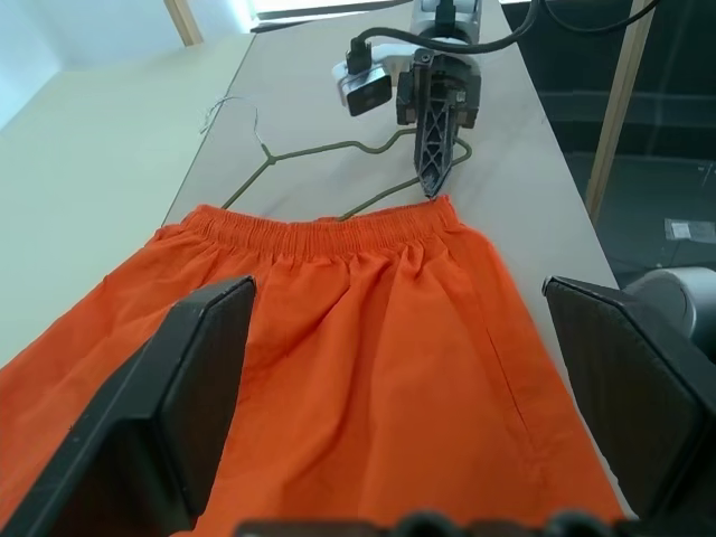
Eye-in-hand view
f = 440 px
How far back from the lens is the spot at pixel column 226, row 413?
That's 82 mm.
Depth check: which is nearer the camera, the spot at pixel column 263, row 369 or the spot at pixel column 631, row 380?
The spot at pixel column 631, row 380, by the look of it.
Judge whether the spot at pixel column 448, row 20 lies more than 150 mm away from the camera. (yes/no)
Yes.
